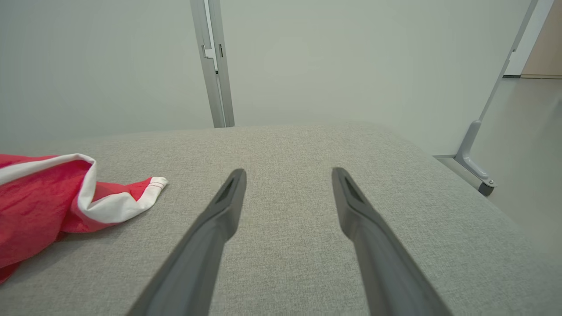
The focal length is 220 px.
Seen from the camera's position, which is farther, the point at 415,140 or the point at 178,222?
the point at 415,140

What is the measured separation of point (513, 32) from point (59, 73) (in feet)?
4.921

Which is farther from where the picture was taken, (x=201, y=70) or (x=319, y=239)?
(x=201, y=70)

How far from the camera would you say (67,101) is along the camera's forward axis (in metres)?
0.668

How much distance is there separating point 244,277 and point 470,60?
1.005 m

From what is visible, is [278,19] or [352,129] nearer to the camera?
[352,129]

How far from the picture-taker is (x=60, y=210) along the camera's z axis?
190mm

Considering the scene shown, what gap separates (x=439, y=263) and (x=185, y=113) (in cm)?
75.8

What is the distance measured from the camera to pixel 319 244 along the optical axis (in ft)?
0.714

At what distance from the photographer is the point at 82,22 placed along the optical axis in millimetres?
568

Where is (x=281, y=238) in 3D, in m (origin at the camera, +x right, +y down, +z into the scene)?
(0.001, 0.084, 0.222)

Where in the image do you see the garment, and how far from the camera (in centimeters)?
(52, 202), 18.6 centimeters

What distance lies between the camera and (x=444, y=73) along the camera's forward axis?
760 millimetres

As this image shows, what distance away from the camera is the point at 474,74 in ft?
2.532

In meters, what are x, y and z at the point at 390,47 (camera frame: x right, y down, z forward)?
(0.361, -0.359, 0.699)

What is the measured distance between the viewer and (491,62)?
2.470 feet

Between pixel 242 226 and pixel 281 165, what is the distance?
124mm

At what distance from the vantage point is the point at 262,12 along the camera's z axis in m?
0.614
